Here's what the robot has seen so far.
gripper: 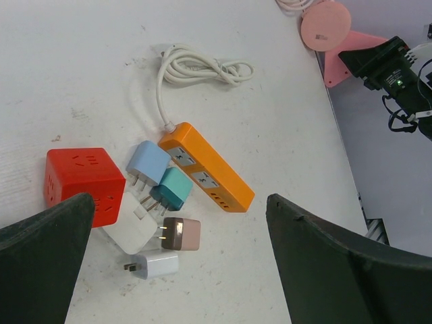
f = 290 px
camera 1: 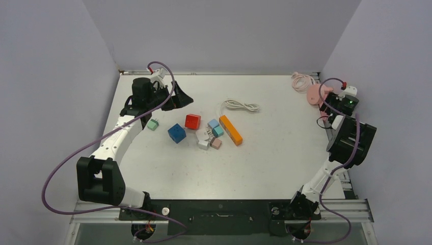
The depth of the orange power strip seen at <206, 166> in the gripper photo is 0.387 m.
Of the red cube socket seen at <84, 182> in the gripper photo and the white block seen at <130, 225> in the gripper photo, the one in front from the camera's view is the red cube socket.
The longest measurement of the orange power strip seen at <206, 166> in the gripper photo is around 0.157 m.
